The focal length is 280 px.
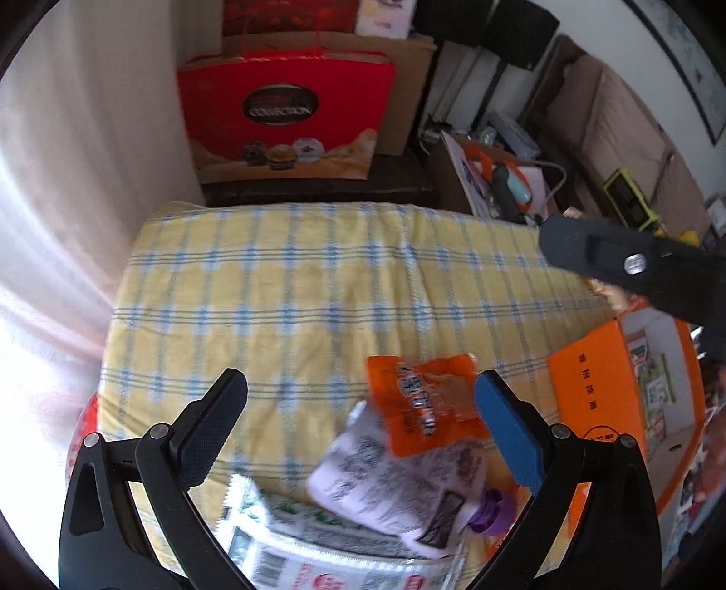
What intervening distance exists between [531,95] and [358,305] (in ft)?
3.380

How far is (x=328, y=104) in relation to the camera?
0.350m

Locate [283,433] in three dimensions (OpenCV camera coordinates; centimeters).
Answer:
(-4.3, 7.8, 13.7)

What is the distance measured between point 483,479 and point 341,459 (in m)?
0.092

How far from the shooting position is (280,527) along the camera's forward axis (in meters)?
0.097

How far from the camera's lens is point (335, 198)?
491mm

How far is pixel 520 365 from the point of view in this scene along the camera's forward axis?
18.0cm

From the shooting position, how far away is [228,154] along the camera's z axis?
0.393 metres

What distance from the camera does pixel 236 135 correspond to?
0.364 meters

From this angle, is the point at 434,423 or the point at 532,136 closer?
the point at 434,423

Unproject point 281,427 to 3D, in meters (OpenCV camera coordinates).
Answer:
(-0.044, 0.075, 0.138)

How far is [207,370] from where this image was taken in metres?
0.145

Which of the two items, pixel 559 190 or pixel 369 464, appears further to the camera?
pixel 559 190

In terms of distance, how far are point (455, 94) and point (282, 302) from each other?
914 mm

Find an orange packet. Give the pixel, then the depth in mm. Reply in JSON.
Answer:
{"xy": [421, 408], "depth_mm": 132}

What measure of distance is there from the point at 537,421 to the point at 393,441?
0.225ft

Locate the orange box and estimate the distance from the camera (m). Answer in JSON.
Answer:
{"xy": [590, 386], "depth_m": 0.136}

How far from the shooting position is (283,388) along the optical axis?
0.149 meters
